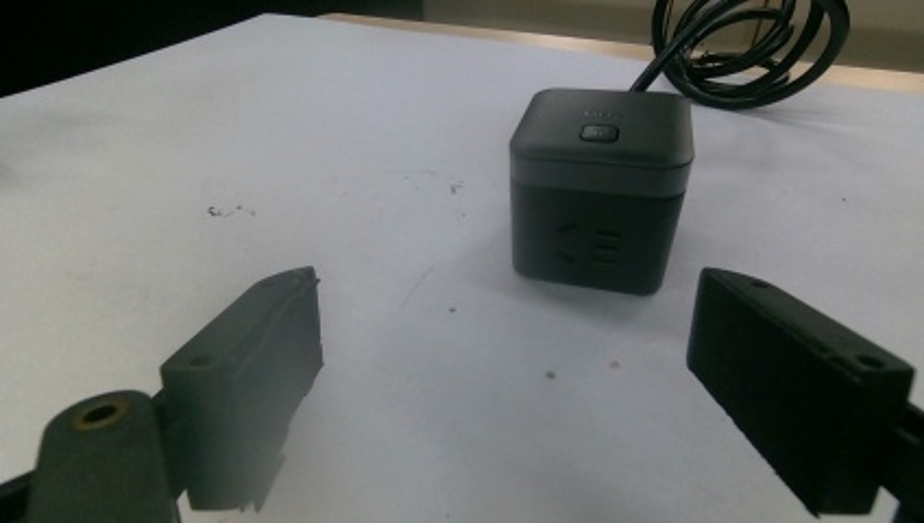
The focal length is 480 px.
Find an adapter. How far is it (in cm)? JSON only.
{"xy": [602, 144], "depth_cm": 15.5}
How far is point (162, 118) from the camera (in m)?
0.366
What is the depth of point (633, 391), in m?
0.149
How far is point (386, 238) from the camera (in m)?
0.222
